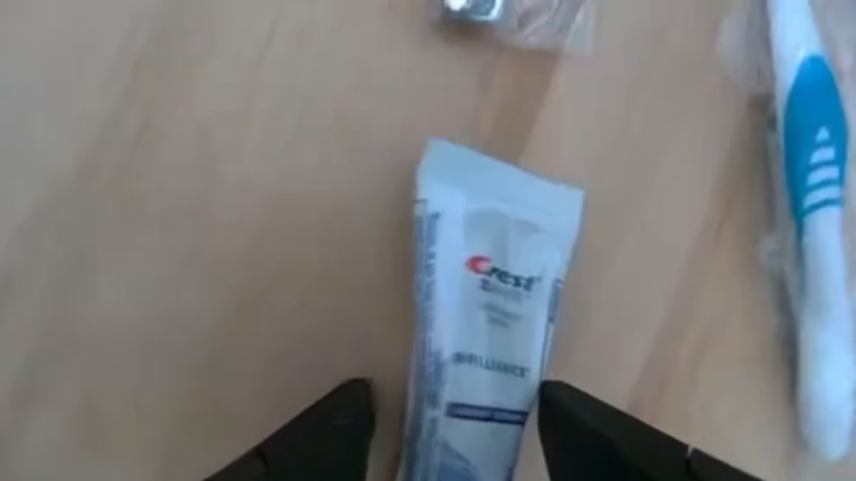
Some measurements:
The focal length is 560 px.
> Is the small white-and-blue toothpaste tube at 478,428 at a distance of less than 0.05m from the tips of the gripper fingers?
Yep.
